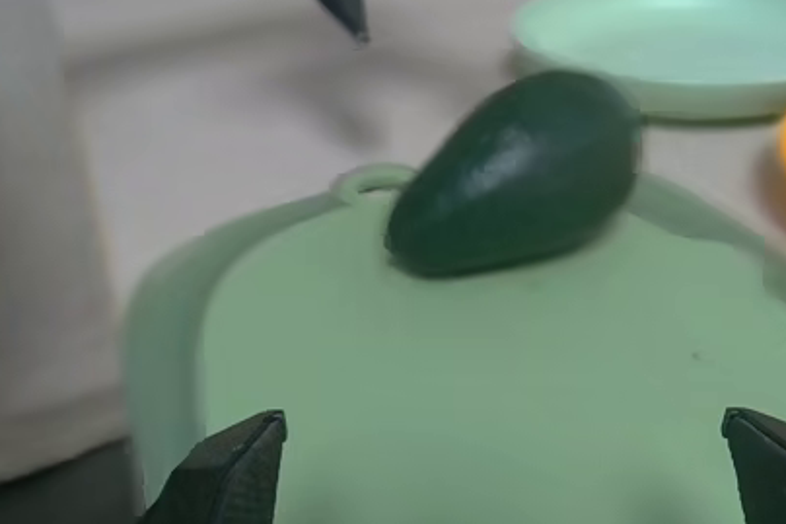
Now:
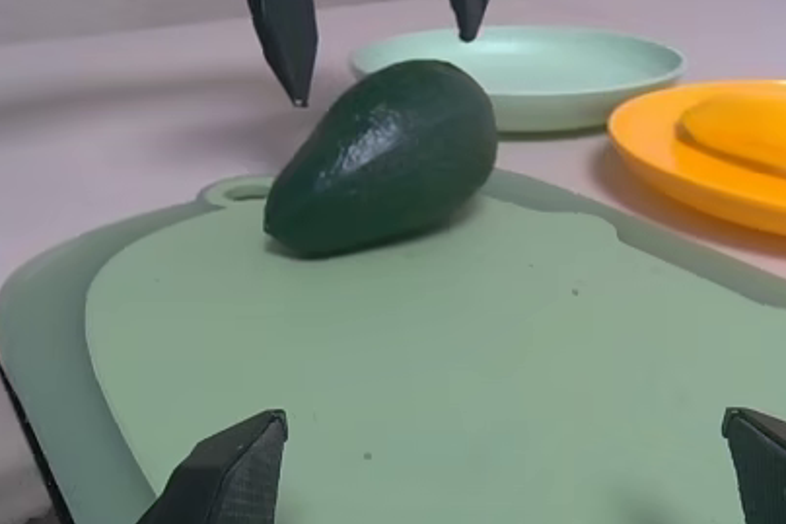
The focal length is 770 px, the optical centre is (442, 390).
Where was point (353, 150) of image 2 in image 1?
[476, 175]
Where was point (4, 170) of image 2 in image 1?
[163, 140]
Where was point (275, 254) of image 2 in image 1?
[394, 269]
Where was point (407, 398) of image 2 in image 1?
[489, 469]
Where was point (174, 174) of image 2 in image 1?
[315, 155]
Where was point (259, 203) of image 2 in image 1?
[390, 201]
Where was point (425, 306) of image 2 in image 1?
[531, 352]
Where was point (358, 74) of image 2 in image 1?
[517, 44]
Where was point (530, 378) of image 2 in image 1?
[622, 462]
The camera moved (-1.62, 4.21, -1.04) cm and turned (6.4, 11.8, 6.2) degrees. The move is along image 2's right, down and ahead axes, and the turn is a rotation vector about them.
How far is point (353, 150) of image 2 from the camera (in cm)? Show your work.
In image 1: (476, 175)
Lens distortion: small
Without the rotation = (476, 175) rotated by (-6.4, -11.8, -6.2) degrees = (299, 269)
Disparity in y = 269 - 150 = 119 px
Pixels from centre = 269 - 390 = -121 px
Depth = (focal length * move down - pixels from centre * move ahead) / disparity = (770 * 4.21 - (-121) * (-1.04)) / 119 = (3241.7 - 125.84) / 119 = 3115.86 / 119 = 26.2 cm
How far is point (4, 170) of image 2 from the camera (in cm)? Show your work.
In image 1: (163, 140)
Lens distortion: small
Without the rotation = (163, 140) rotated by (-6.4, -11.8, -6.2) degrees = (-46, 254)
Disparity in y = 254 - 170 = 84 px
Pixels from centre = 254 - 390 = -136 px
Depth = (focal length * move down - pixels from centre * move ahead) / disparity = (770 * 4.21 - (-136) * (-1.04)) / 84 = (3241.7 - 141.44) / 84 = 3100.26 / 84 = 36.9 cm
